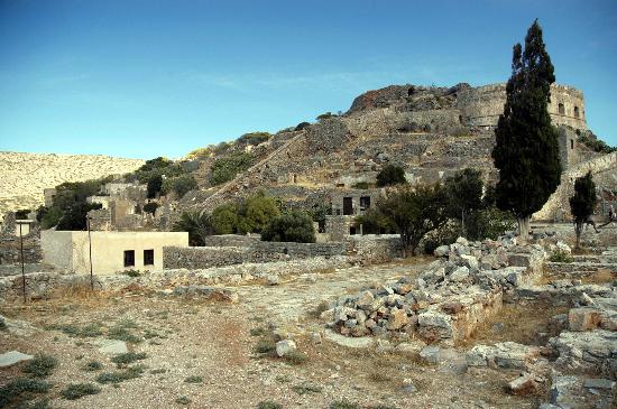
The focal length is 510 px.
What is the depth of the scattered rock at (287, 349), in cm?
759.4
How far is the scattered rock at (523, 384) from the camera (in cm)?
612.5
